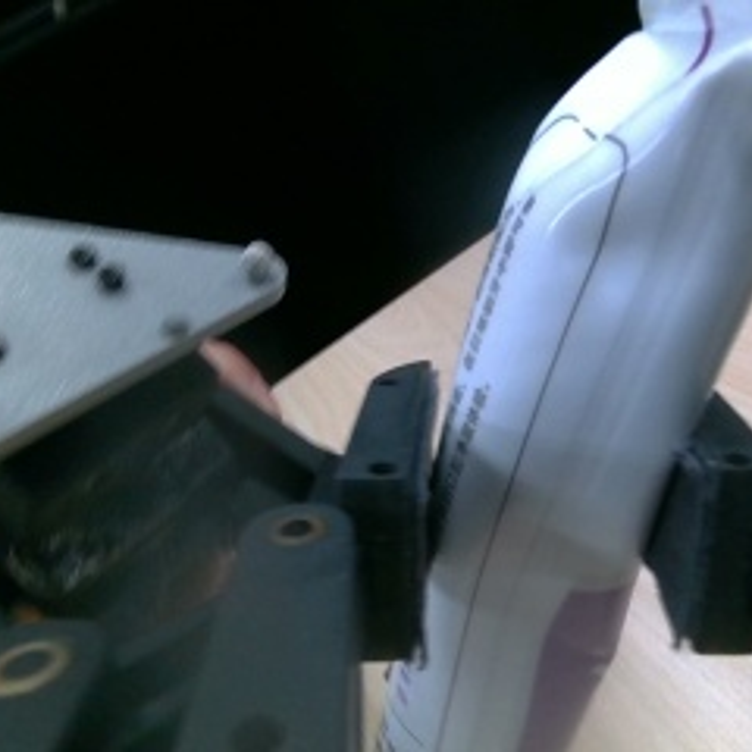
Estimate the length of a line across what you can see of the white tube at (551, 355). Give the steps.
Physical size ≈ 3.0 cm
Endpoints: (470, 322), (696, 414)
Apparent size = √((696 - 470)² + (414 - 322)²) = 244 px
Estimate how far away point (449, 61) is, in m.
1.186
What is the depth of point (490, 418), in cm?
8.5
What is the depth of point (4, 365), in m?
0.114
